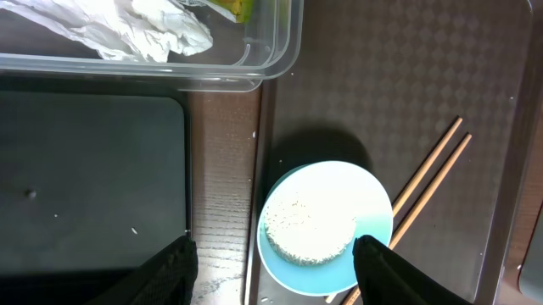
The range from the camera to the spot at (114, 189) is twenty-four centimetres.
In terms of distance to the camera, between the spot at (349, 183) and the spot at (507, 213) the larger belongs to the spot at (507, 213).
The distance from the camera to the spot at (340, 178) comes out to twenty-six centimetres.
The camera sees the spot at (422, 143) at a depth of twenty-nine centimetres.
The spot at (238, 163) has a depth from the camera of twenty-six centimetres.
Relative to the camera, the spot at (292, 186) sits at a depth of twenty-six centimetres.
Straight-line distance, the spot at (507, 213) to the spot at (340, 178): twenty-two centimetres.
